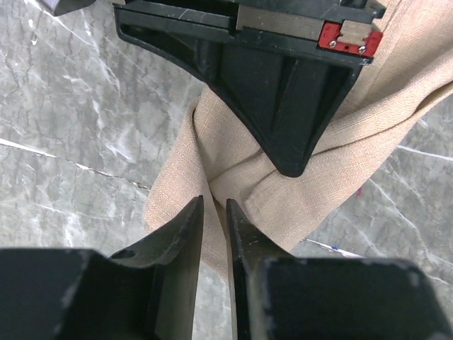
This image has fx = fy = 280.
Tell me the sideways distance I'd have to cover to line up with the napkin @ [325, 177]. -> right: 0.068 m
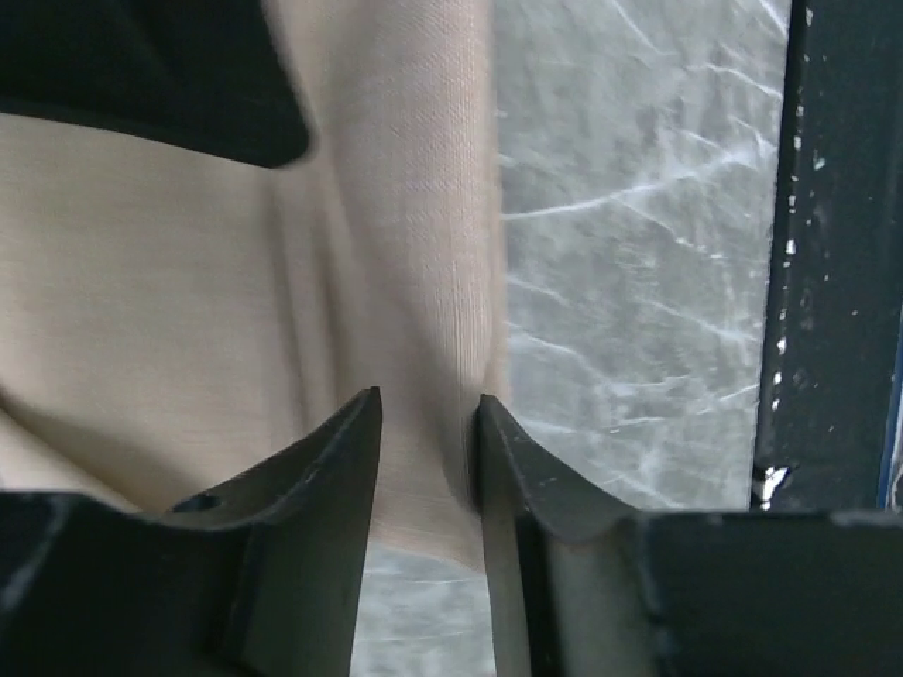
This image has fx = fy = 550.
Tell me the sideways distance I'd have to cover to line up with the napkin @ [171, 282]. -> left: 0.072 m
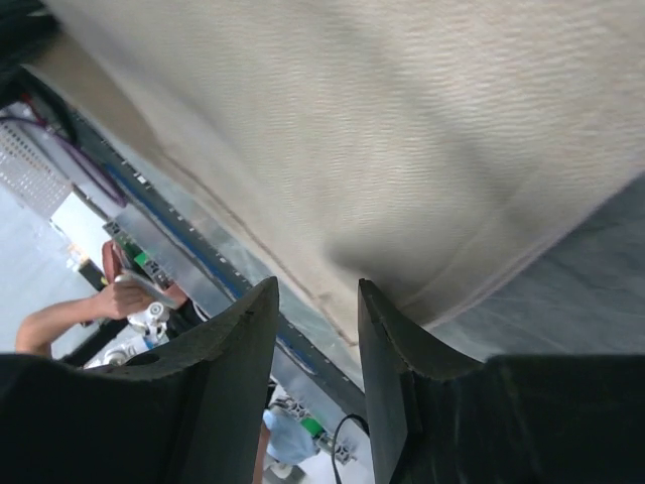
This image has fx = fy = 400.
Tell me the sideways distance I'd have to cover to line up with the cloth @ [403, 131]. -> right: 0.023 m
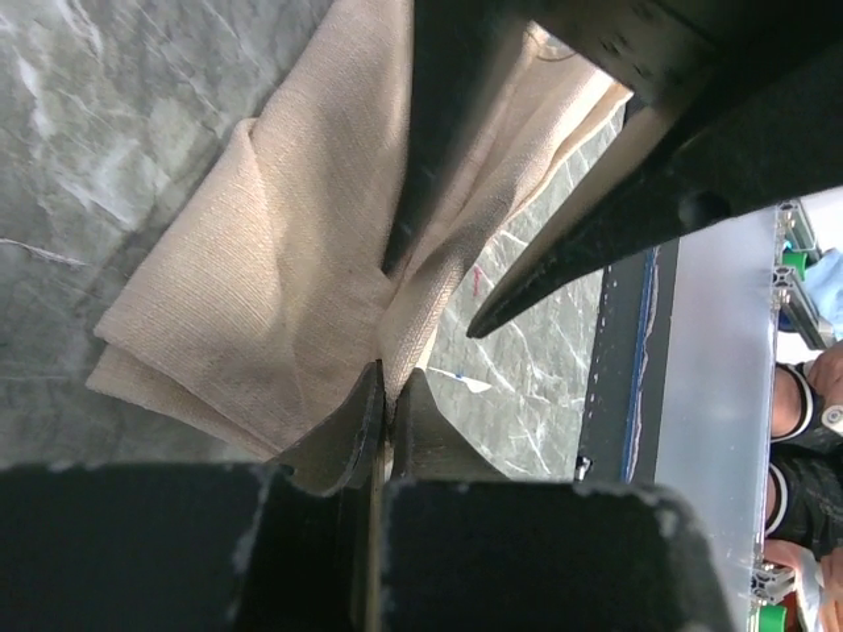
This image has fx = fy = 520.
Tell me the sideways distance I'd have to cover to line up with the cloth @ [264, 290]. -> left: 0.039 m
